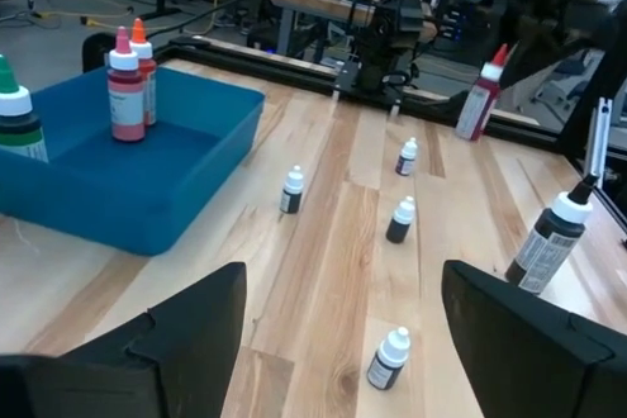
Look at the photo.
Using top-left origin pixel coordinates, which of the white cap at (393, 350) or the green-topped bottle at (13, 122) has the maximum vertical coordinate?
the white cap
In image pixel coordinates, with x growing rightward, does the white cap at (393, 350) have a smaller x value than the green-topped bottle at (13, 122)?
no
If the white cap at (393, 350) got shoved toward the green-topped bottle at (13, 122), would it move to the right from the camera's view?
no
Does the part of the blue tray at (120, 194) fall inside the right half of the frame?
no
Suppose a robot must pull the blue tray at (120, 194), not push it, so it lines up with the image centre. Which side of the blue tray at (120, 194) should the gripper hold, left or right?
right
If you rotated this photo by 180 degrees, would the white cap at (393, 350) be the higher of the two, compared with the green-topped bottle at (13, 122)?
yes
